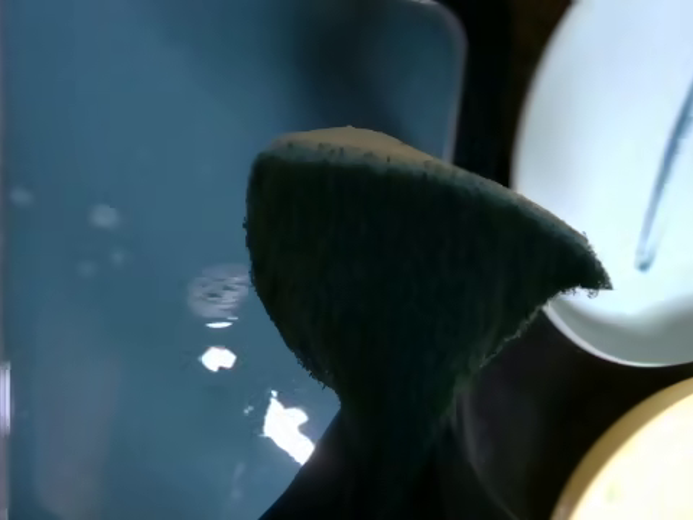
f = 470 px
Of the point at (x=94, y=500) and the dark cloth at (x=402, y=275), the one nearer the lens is the dark cloth at (x=402, y=275).
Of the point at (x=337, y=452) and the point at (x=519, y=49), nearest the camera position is the point at (x=337, y=452).
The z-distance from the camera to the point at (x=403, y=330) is 0.07 metres.
